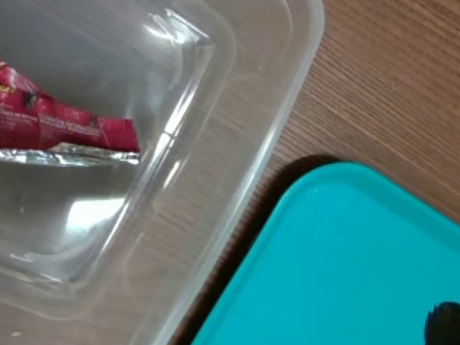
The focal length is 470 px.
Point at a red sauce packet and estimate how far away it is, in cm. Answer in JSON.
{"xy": [51, 135], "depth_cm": 21.8}
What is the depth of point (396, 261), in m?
0.32
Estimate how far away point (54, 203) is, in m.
0.26
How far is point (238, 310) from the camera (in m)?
0.29
